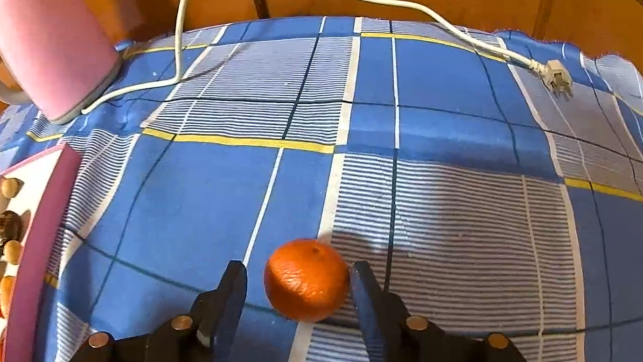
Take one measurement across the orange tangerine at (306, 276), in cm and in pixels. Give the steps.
True span: about 3.8 cm
Edge pixels: (306, 238), (306, 322)
Span in pixels = 322 - 238 = 84 px
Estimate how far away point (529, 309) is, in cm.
11.0
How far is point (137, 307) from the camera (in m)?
0.14
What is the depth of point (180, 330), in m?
0.07
